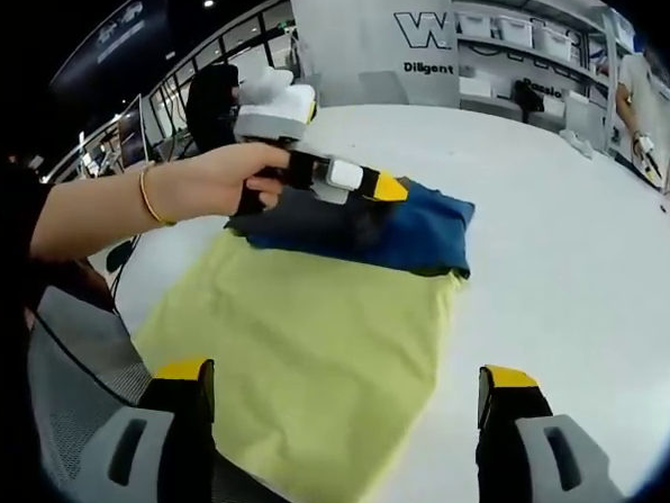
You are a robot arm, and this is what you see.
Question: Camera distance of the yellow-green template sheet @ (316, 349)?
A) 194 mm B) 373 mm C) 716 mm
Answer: A

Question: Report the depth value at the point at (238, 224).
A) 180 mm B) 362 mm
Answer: B

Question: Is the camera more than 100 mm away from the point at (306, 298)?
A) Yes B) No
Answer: A

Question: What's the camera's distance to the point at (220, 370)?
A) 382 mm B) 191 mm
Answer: B

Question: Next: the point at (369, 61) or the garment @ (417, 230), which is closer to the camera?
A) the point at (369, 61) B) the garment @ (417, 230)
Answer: B

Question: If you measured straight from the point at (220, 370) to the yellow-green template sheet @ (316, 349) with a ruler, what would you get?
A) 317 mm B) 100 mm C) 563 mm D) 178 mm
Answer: B

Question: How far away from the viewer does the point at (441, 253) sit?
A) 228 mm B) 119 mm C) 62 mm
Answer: A

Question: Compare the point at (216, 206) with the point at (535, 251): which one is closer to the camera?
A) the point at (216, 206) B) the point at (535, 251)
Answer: A

